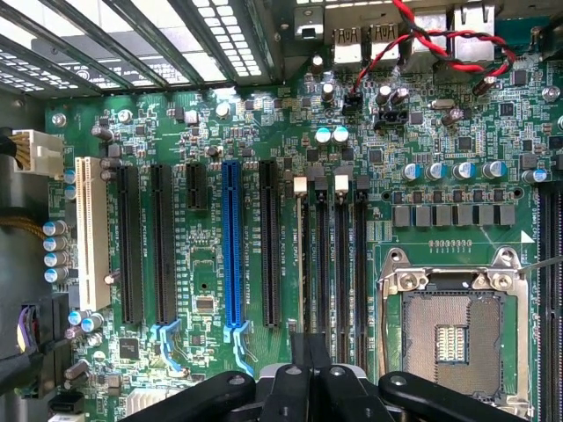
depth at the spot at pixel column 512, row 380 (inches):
7.1
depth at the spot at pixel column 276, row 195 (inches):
7.4
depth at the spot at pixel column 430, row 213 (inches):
7.1
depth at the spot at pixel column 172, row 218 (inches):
7.9
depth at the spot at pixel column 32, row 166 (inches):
7.2
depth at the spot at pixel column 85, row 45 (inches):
5.9
